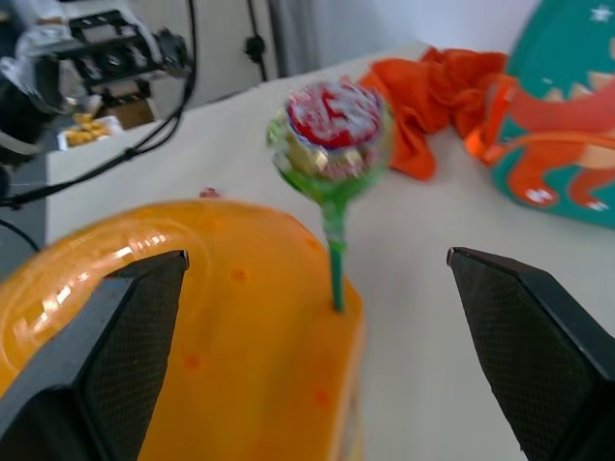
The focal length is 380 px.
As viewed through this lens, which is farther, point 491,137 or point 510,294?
point 491,137

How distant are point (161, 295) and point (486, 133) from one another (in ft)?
1.508

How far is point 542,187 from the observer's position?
1.388ft

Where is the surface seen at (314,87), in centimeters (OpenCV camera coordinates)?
(0.3, -5.8, 15.4)

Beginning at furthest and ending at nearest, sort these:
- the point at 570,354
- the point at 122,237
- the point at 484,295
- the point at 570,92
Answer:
1. the point at 570,92
2. the point at 122,237
3. the point at 484,295
4. the point at 570,354

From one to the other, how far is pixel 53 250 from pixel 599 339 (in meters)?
0.178

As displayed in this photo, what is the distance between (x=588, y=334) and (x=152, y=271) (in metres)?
0.081

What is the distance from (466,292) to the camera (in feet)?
0.317

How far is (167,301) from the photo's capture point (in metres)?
0.088

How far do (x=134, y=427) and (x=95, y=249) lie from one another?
0.102 metres

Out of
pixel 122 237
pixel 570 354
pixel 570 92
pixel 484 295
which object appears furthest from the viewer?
pixel 570 92

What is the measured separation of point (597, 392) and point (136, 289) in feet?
0.256

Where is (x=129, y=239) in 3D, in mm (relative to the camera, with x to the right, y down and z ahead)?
(-71, 4, 152)

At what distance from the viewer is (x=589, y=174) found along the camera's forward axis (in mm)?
402

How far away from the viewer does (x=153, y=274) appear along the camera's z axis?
8.1cm

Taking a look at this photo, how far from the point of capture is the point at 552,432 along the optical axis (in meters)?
0.064

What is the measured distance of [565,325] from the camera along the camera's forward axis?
63mm

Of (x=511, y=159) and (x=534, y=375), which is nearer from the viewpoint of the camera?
(x=534, y=375)

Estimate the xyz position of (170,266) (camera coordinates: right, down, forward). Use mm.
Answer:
(-33, 9, 92)

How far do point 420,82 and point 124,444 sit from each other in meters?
0.579

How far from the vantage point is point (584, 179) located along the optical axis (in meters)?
0.405

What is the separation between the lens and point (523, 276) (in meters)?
0.074
